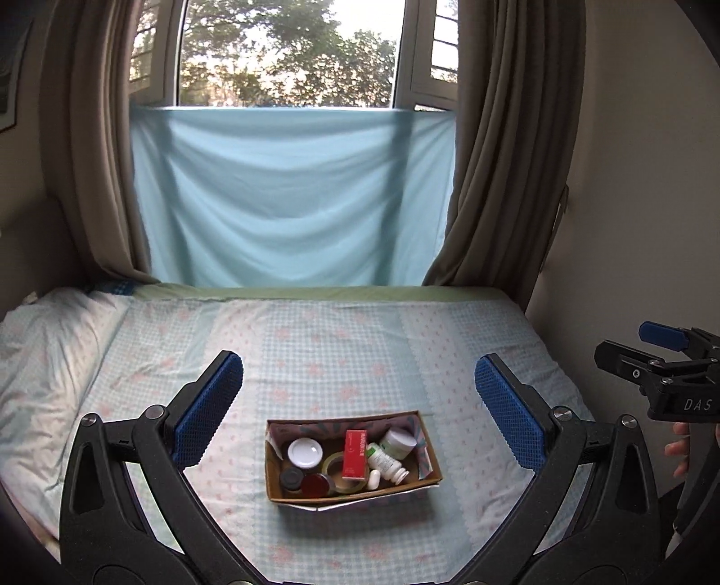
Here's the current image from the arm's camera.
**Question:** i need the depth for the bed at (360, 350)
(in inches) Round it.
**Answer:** 30 in

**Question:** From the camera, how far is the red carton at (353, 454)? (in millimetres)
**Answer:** 450 mm

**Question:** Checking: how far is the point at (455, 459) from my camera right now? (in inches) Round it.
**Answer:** 20 in

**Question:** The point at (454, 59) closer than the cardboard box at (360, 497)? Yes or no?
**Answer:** no

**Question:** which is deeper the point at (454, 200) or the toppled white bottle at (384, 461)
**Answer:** the point at (454, 200)

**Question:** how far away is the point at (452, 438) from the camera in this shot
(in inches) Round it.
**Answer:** 22 in

